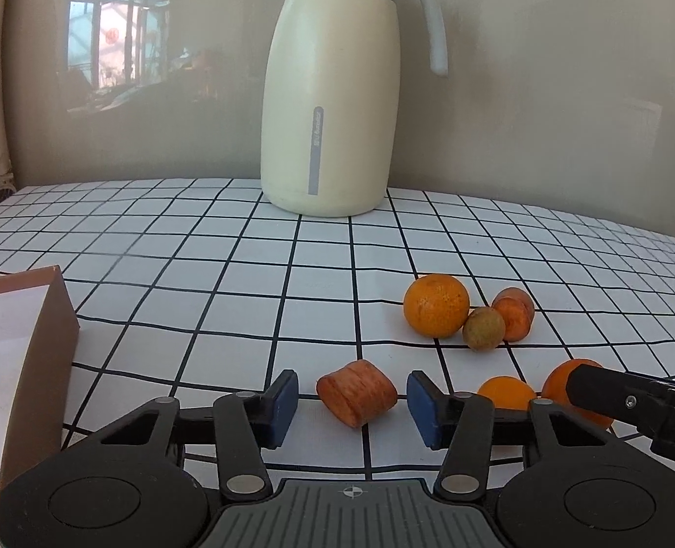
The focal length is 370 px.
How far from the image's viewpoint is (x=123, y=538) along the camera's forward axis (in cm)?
3.9

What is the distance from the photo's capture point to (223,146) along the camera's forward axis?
43.5 cm

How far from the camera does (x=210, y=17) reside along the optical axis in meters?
0.348

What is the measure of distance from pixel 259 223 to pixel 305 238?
51 millimetres

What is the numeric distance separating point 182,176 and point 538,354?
1.504 feet

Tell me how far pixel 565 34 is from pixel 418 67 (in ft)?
0.723

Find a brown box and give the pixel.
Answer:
[35,344]

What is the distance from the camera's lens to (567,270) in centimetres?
29.8

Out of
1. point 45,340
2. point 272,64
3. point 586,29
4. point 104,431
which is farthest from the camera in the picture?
point 586,29

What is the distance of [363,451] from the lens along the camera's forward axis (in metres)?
0.143

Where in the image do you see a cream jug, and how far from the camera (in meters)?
[334,99], 0.282 meters

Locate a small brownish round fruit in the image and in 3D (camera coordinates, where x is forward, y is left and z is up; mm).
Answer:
[483, 328], at (190, -81, -30)

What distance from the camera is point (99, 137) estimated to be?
41.8 cm

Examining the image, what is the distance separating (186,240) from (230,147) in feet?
0.655

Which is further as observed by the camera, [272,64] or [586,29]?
[586,29]

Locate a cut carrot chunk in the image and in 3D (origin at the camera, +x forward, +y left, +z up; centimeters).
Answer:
(357, 393), at (14.3, -0.8, -4.8)

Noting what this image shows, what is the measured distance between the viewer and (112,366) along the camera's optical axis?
0.167 meters

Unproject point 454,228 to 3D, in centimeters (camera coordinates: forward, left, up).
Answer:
(34.7, -11.5, 4.6)

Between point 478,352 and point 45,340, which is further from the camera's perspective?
point 478,352

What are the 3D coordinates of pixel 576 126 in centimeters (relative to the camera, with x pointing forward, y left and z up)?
(40.5, -33.1, 21.2)

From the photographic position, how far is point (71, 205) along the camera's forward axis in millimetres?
346

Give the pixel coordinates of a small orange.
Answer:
(505,388)
